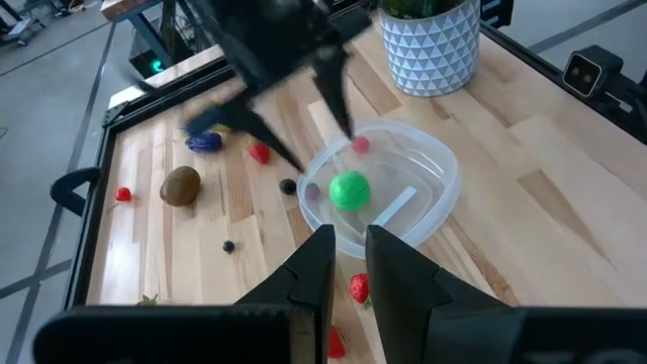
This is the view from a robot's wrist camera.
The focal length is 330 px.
**If the red cherry at pixel (122,195) and the green ball were packed into a tray keeping their left-to-right order from the photo, which end would the green ball go in, left or right?**
right

**In a horizontally flipped copy of this photo, is the red cherry at pixel (122,195) to the left or right of the green ball?**
right

**If the image were displayed upside down on a monitor, which of the green ball or the strawberry at pixel (358,284) would a viewer see further down the screen?**
the green ball

